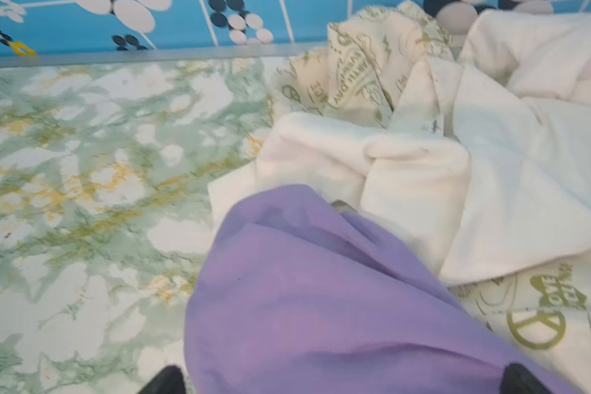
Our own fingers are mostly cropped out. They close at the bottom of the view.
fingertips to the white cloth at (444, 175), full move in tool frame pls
Right 8.1 cm / down 3.3 cm / forward 17.4 cm
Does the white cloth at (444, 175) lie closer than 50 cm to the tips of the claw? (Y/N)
Y
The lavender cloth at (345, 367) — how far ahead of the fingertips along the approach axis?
8.3 cm
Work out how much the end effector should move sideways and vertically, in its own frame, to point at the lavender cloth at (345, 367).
Right 0.7 cm / down 10.6 cm
